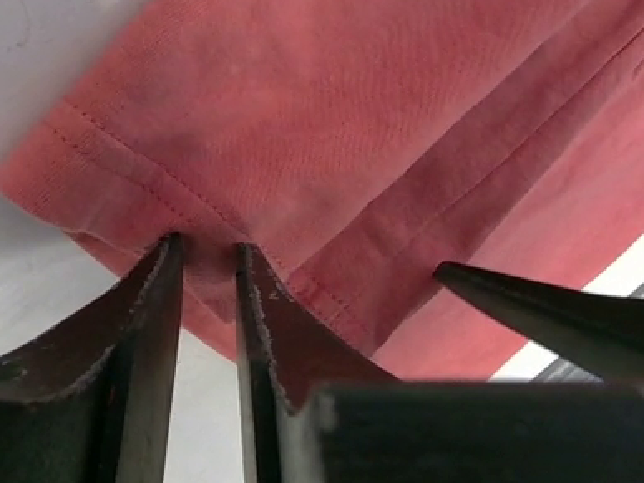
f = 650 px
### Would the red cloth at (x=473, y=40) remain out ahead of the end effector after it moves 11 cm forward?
No.

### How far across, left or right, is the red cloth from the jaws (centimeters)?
6.5 cm to the right.

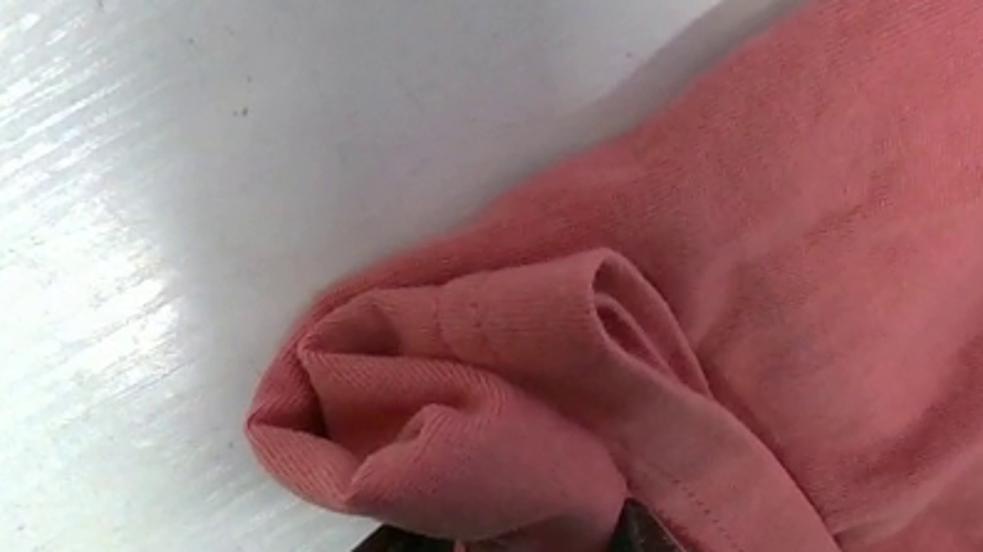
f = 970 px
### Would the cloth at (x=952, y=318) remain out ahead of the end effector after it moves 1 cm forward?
Yes.

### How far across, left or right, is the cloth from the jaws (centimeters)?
6.5 cm to the right.

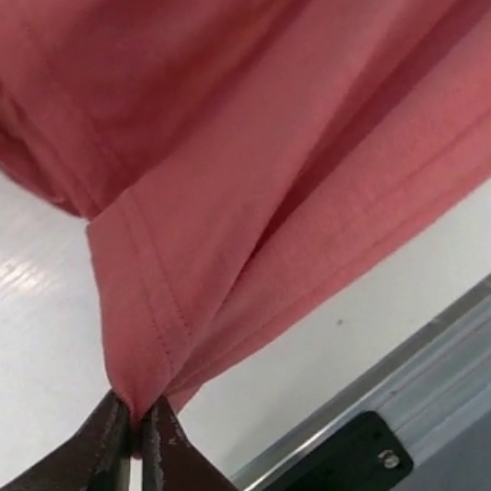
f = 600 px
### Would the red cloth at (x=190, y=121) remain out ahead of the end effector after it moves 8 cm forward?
Yes.

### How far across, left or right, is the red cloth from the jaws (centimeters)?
1.6 cm to the right.

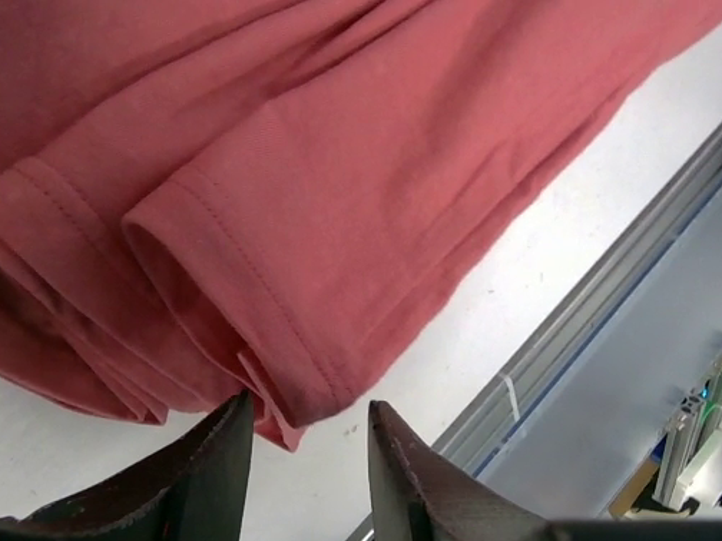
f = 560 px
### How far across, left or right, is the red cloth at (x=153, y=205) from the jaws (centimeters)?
3.8 cm to the left.

